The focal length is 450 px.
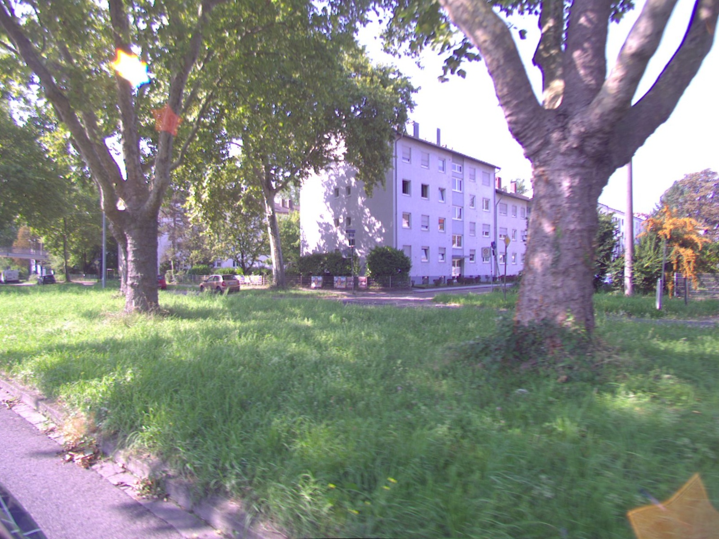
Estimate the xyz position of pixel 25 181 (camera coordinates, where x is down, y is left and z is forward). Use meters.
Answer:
(-4.99, 19.39, 25.67)

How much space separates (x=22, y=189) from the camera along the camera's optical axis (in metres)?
26.5

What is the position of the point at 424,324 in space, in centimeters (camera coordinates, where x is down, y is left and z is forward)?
(106, -129, 893)

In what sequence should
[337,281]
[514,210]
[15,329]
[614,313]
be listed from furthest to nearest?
[514,210] → [337,281] → [614,313] → [15,329]

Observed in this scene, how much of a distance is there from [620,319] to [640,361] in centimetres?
1307

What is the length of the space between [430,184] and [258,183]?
50.9ft

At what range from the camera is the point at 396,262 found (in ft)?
110

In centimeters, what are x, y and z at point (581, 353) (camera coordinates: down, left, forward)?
(80, -218, 445)

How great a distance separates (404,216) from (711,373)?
34406 mm

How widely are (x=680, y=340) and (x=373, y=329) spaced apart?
5.01 meters

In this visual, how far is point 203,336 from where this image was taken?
28.7 feet

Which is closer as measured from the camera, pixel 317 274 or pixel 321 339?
pixel 321 339

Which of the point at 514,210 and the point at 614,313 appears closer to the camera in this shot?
the point at 614,313

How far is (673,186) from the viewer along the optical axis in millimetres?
58128

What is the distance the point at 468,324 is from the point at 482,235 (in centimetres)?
4138

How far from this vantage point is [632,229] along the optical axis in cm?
2214

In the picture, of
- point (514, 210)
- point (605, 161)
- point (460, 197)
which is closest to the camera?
point (605, 161)

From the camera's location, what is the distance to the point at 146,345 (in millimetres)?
8009

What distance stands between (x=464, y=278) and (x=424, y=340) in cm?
3903

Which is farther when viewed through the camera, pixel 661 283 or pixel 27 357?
pixel 661 283

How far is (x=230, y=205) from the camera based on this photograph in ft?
127

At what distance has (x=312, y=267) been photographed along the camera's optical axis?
119ft

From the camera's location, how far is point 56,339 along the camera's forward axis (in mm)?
9116
